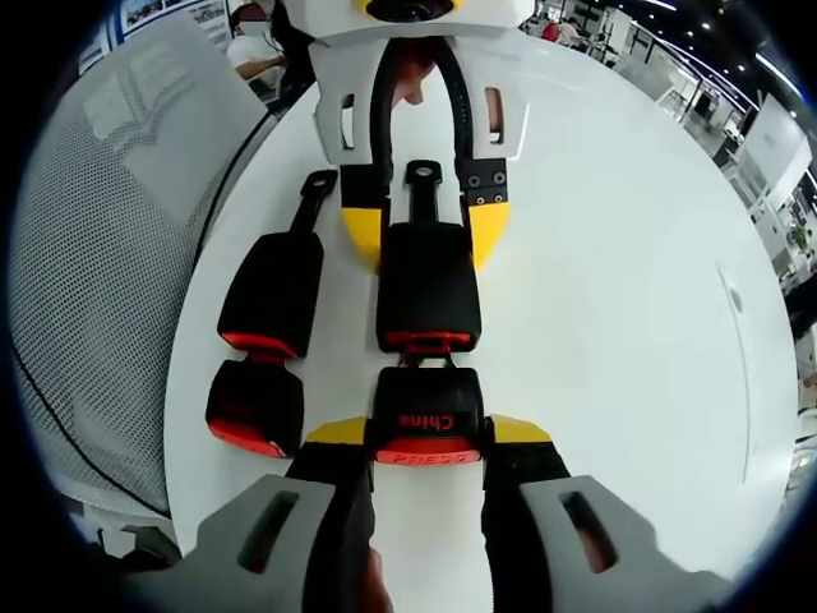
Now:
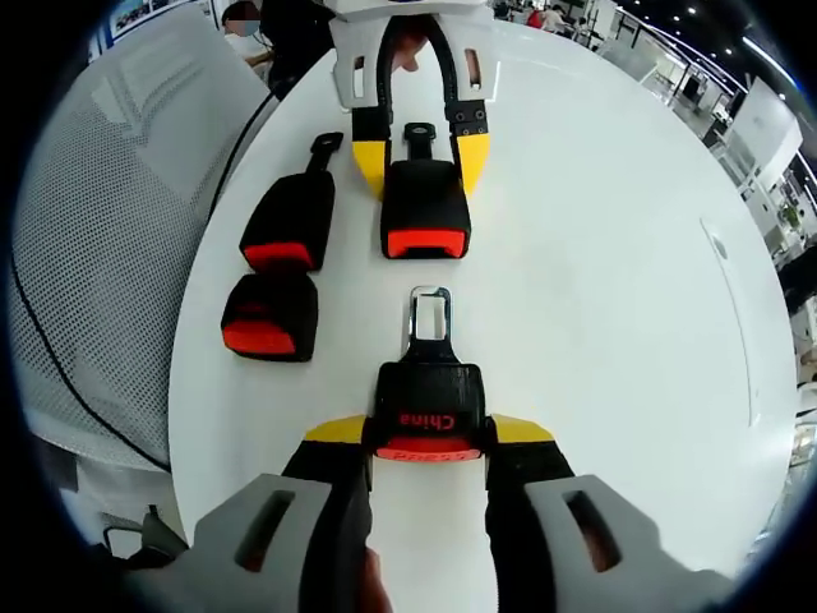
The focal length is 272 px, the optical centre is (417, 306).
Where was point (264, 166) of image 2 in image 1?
[257, 203]
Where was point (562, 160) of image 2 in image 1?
[586, 207]
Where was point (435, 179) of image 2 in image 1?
[440, 258]
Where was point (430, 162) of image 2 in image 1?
[435, 226]
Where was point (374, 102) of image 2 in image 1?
[368, 158]
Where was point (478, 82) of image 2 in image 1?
[499, 131]
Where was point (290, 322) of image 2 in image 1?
[274, 432]
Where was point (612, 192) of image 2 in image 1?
[636, 245]
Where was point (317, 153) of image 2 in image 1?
[307, 197]
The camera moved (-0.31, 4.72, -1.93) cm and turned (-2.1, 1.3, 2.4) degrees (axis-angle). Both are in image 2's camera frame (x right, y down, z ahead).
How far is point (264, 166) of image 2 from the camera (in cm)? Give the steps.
In image 1: (257, 203)
Lens distortion: too large to triangulate
Depth by eye ≈ 20.9 cm
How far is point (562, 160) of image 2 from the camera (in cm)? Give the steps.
In image 1: (586, 207)
Lens distortion: too large to triangulate
Depth by eye ≈ 22.3 cm
